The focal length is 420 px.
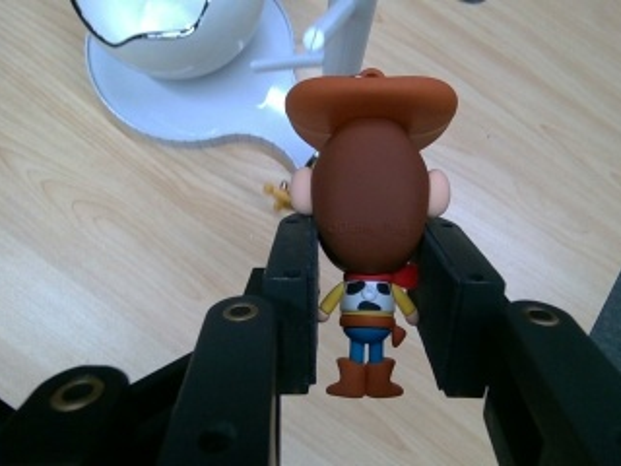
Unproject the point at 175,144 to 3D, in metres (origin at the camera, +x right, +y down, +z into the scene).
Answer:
(-0.108, -0.071, 0.344)

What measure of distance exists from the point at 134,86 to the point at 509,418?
0.359 metres

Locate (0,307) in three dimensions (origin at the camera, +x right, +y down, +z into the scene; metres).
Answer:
(-0.228, 0.055, 0.320)

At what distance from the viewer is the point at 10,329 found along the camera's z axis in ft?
1.043

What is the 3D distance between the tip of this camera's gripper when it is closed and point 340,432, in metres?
0.246

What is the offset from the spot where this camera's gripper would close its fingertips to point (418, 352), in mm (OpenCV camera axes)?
(70, 87, 213)

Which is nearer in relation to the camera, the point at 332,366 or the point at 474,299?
the point at 474,299

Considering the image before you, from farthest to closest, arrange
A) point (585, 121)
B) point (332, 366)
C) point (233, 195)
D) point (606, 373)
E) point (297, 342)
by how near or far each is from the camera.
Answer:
point (585, 121) > point (233, 195) > point (332, 366) > point (297, 342) > point (606, 373)

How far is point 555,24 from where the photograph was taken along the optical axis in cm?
38.8

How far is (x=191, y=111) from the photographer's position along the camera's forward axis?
342 mm

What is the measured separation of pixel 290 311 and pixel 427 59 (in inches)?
14.15

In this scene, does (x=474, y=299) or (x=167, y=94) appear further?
(x=167, y=94)

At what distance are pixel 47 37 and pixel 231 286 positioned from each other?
0.262 m

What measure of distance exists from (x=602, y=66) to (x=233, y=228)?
37.1 cm

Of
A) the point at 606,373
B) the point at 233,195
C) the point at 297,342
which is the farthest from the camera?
the point at 233,195

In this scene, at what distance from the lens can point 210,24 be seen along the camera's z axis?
272mm

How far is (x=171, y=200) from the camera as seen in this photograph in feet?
1.117

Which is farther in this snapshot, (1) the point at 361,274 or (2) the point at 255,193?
(2) the point at 255,193

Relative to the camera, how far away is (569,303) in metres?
0.337

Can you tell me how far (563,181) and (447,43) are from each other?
6.37 inches

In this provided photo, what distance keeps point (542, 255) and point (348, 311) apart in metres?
0.313

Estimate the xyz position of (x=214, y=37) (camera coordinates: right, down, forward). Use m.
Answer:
(-0.064, -0.130, 0.284)

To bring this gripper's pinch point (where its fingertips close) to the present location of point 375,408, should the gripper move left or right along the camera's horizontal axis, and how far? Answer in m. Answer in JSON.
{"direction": "right", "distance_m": 0.035}

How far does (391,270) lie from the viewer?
9.5 centimetres

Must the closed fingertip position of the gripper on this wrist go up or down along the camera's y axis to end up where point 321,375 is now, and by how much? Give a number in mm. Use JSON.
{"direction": "down", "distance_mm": 102}

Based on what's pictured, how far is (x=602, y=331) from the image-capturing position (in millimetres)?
989

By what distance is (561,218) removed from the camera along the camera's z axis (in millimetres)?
351
